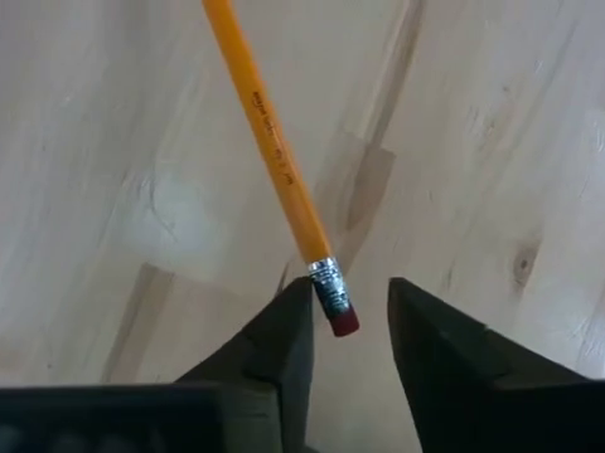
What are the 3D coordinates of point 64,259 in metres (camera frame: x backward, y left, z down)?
(-0.131, 0.074, 0.010)

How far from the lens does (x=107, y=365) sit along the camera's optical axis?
5.27 inches

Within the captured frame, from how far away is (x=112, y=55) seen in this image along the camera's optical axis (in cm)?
13.1

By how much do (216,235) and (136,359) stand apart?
4.7cm

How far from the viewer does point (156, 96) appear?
13.3cm

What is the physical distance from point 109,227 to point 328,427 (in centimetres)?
10.0

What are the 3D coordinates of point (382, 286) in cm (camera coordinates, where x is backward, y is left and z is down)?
(-14.4, -2.8, 2.1)

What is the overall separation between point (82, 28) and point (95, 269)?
0.249ft

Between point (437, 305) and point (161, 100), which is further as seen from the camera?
point (161, 100)

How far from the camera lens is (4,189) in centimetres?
12.9

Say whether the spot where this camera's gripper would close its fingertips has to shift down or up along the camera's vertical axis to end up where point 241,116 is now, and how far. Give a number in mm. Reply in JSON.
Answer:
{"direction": "up", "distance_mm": 54}

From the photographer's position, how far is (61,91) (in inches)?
5.11

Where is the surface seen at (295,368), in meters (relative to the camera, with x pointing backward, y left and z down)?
(-0.067, 0.001, 0.023)

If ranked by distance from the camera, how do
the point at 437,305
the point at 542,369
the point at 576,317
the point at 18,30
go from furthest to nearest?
the point at 576,317 → the point at 18,30 → the point at 437,305 → the point at 542,369

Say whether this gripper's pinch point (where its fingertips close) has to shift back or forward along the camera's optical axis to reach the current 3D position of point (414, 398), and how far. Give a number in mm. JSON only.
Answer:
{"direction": "back", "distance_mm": 22}

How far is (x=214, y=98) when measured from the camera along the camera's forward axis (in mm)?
135

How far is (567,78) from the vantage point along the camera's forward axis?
0.490 ft

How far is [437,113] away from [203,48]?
0.083 m

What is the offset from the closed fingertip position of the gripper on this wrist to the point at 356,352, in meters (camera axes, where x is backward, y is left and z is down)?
(-0.035, -0.003, 0.026)

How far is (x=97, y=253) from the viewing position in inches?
5.21

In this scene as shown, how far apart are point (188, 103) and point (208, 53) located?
0.018m

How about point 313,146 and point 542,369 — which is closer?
point 542,369

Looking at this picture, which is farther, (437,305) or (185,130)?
(185,130)

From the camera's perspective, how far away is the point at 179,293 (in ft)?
0.445

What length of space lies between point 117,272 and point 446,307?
0.333ft

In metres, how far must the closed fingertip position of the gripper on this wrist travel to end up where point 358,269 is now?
0.034

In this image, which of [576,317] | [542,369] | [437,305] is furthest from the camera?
[576,317]
